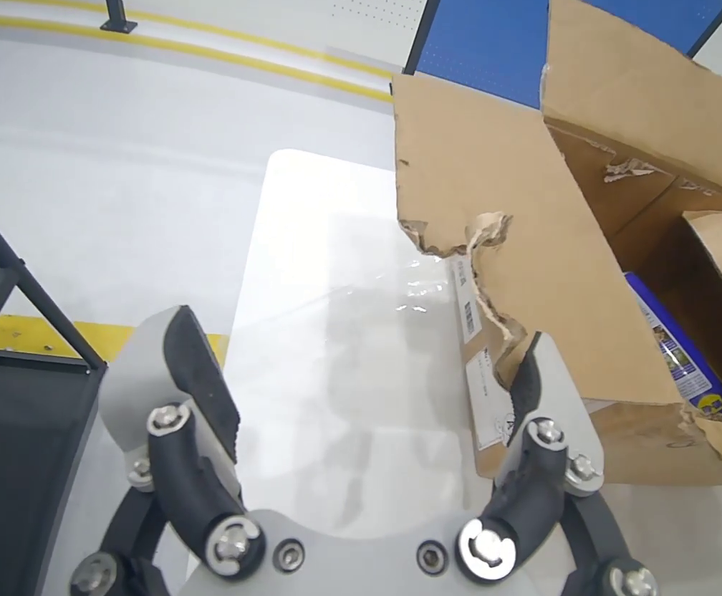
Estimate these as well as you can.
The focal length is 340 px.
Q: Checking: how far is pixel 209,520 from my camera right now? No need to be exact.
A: Depth: 6 cm.
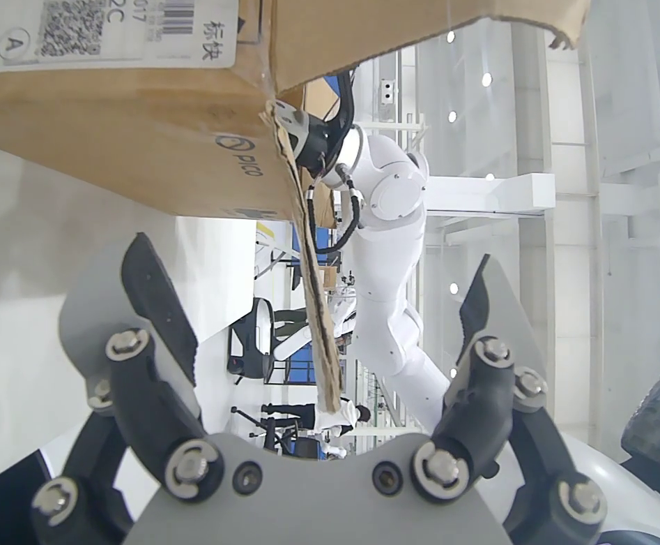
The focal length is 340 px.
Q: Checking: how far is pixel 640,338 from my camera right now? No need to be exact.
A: Depth: 449 cm.
